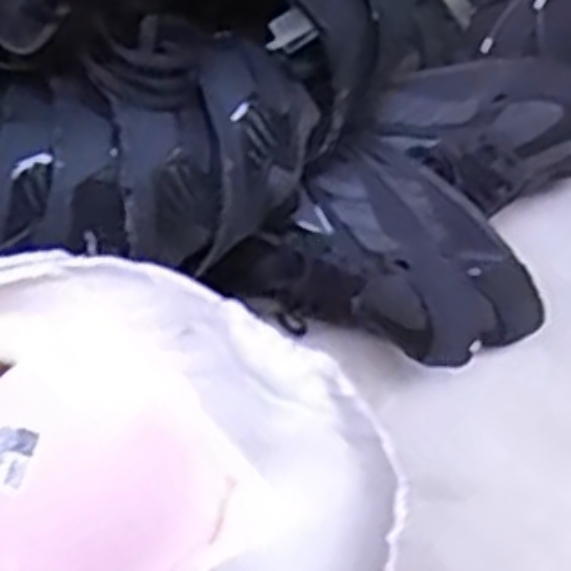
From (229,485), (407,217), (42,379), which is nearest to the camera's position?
(229,485)

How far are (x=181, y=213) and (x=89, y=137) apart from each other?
0.074 m

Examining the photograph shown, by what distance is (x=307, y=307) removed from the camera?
79.8 cm

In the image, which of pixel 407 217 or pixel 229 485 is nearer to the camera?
pixel 229 485

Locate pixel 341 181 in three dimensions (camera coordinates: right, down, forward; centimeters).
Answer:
(3.9, -7.4, 77.9)

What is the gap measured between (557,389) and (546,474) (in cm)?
7.5

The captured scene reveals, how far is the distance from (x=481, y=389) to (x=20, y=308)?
0.527 m

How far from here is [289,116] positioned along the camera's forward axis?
2.282ft

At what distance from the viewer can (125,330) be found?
0.386 m

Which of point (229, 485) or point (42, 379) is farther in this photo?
point (42, 379)

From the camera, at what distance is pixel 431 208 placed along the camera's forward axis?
30.78 inches

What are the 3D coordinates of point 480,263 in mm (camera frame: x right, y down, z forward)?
(138, -15, 794)

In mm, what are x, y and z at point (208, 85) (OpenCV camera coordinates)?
(-47, -121, 662)

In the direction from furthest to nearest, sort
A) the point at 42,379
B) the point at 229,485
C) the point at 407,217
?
the point at 407,217 > the point at 42,379 > the point at 229,485

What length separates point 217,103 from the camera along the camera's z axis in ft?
2.160

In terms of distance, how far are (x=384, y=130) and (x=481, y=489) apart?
0.890 ft

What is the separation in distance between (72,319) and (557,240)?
0.631 m

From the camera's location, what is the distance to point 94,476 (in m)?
0.384

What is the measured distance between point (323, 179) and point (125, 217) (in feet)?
0.584

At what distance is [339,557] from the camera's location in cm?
32.4

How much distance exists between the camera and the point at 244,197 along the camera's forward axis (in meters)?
0.684

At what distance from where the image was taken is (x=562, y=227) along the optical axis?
0.950 metres
